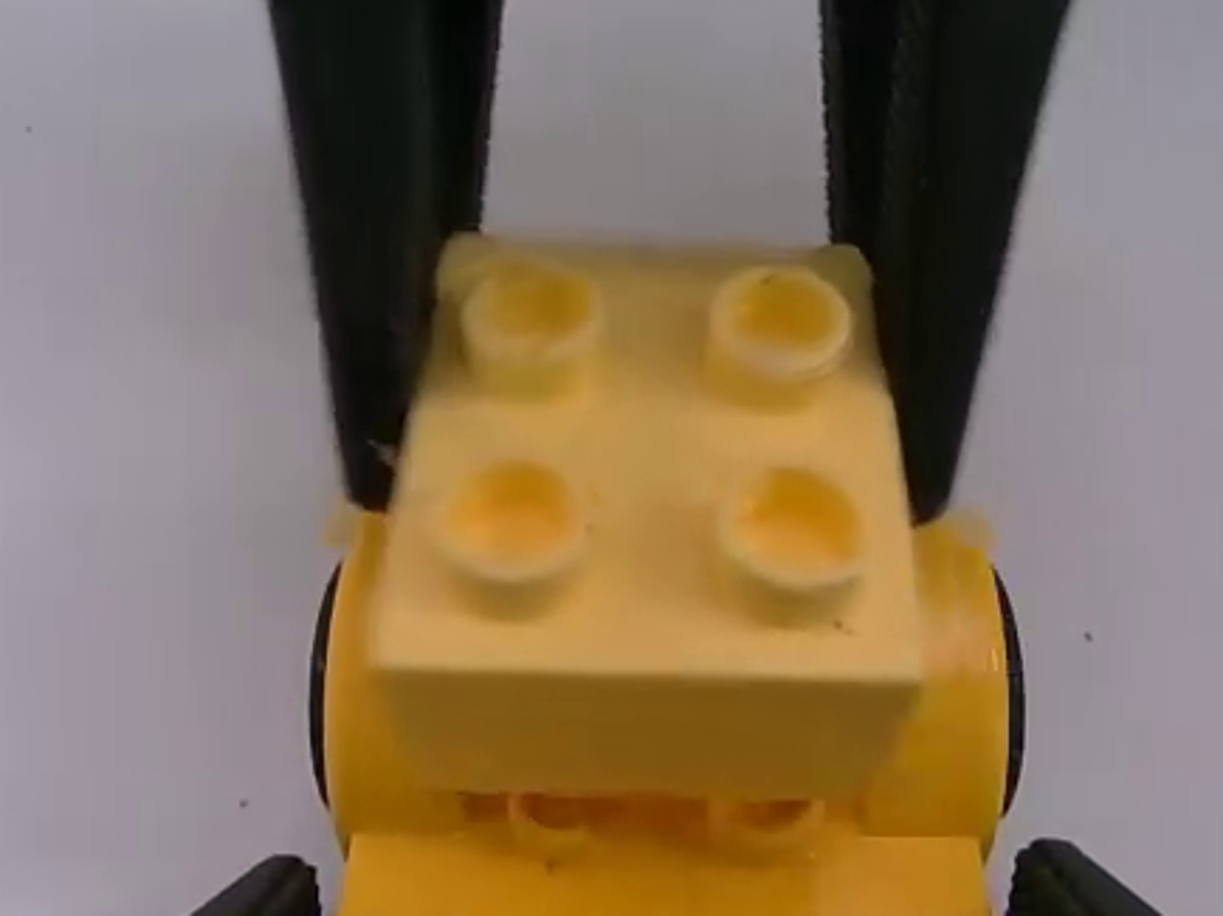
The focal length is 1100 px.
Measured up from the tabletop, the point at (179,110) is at 0 cm.
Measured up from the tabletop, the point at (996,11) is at 8 cm.
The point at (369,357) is 6 cm above the tabletop.
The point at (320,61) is 7 cm above the tabletop.
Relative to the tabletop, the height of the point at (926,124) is 7 cm.
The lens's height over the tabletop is 11 cm.
